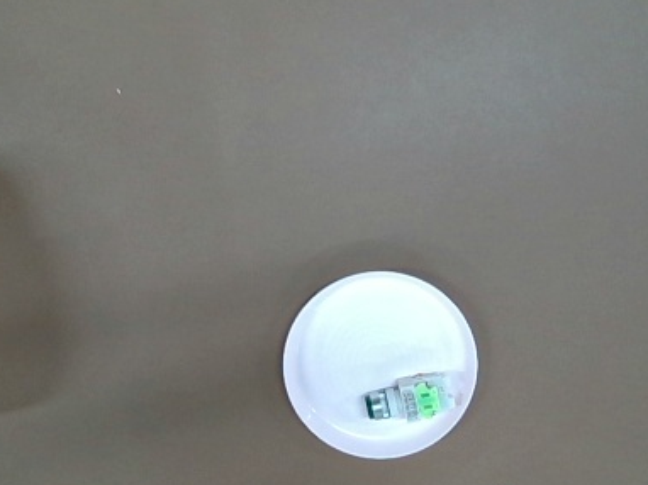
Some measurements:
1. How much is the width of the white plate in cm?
Approximately 18.5 centimeters.
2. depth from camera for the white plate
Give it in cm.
Approximately 63.1 centimeters.
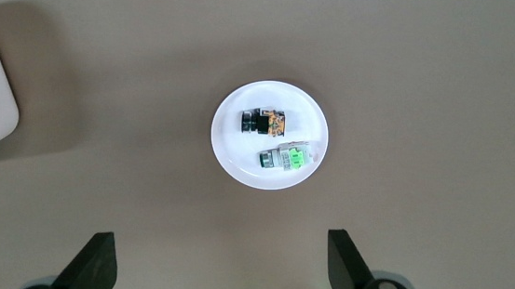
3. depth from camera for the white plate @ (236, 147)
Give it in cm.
Approximately 59.0 centimeters.
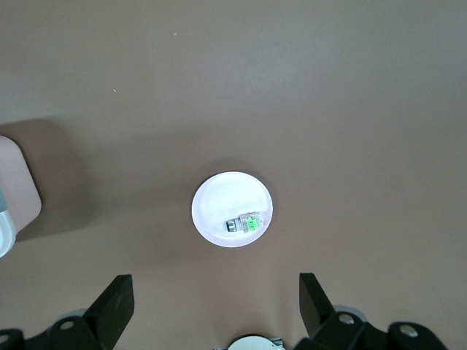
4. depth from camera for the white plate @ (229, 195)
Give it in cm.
Approximately 64.5 centimeters.
